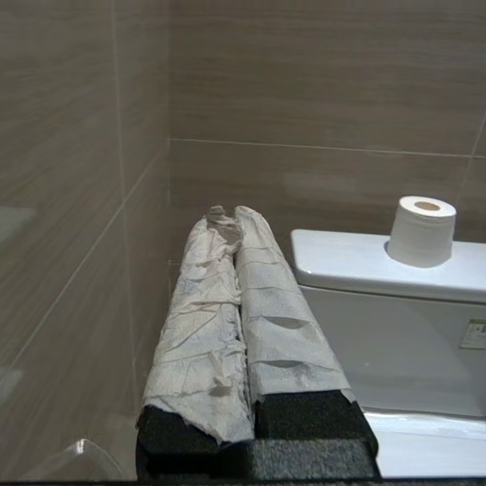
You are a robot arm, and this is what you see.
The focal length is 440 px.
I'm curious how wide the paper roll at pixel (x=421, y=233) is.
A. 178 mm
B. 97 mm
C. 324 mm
B
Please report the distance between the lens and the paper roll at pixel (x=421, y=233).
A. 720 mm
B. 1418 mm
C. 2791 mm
A
